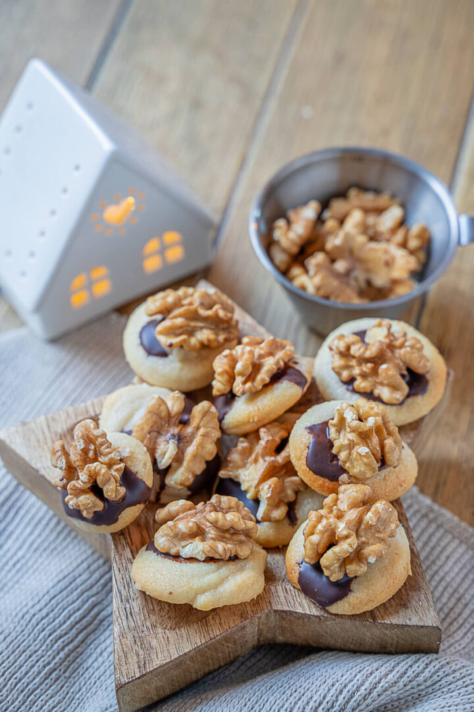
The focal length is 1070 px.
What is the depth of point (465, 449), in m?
0.449
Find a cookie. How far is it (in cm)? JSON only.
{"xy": [349, 554], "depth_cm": 32.8}
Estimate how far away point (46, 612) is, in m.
0.383
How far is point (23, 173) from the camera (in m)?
0.447
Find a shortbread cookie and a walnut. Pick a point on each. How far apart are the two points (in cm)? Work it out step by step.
Shortbread cookie: at (203, 554), depth ≈ 33.2 cm
Walnut: at (206, 529), depth ≈ 33.8 cm
Offset across the image ≈ 0.7 cm
Depth offset = 33.8 − 33.2 = 0.6 cm
Straight-line distance = √(offset across the image² + depth offset²) = √(0.7² + 0.6²) = 0.9 cm
